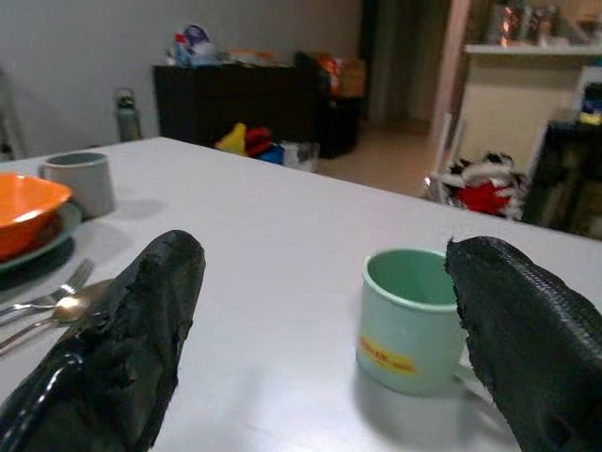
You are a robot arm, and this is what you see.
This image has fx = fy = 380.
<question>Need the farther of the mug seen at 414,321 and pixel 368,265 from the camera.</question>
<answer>I'd go with pixel 368,265.</answer>
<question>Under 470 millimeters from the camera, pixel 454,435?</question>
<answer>yes</answer>
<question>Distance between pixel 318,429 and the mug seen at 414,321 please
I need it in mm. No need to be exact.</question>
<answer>Estimated: 92 millimeters.</answer>
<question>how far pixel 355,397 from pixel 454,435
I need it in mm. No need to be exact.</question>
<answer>Roughly 65 millimeters in a straight line.</answer>
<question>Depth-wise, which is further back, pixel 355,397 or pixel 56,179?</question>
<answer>I'd go with pixel 56,179.</answer>
